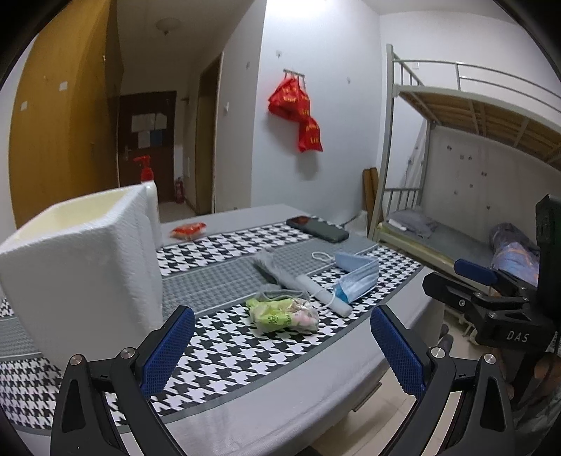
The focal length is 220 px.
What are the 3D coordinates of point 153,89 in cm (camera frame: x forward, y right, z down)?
(245.7, -219.1, -263.1)

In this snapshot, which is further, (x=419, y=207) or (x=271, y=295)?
(x=419, y=207)

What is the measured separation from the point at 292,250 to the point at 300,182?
139.0 centimetres

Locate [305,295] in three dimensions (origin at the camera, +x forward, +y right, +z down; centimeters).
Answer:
(28.7, 3.2, 7.0)

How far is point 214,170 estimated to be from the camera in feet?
6.77

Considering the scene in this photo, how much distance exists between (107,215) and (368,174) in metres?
2.48

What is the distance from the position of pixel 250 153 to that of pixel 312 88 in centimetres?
79.3

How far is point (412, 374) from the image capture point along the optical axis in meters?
0.06

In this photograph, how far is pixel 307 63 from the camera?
4.223ft

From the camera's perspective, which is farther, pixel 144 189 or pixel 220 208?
pixel 220 208

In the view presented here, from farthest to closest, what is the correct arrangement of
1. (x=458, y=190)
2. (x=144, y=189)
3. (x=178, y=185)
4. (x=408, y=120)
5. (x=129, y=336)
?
(x=178, y=185), (x=408, y=120), (x=458, y=190), (x=144, y=189), (x=129, y=336)

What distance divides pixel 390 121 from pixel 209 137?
218.9 cm

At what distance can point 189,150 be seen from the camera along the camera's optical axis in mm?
2854

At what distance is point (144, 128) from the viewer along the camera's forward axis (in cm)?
270.4

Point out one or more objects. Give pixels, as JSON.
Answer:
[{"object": "box", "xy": [81, 260]}]

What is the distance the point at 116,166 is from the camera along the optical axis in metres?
2.58

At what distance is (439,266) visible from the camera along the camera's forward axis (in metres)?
1.09

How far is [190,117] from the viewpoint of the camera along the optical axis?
8.595 feet
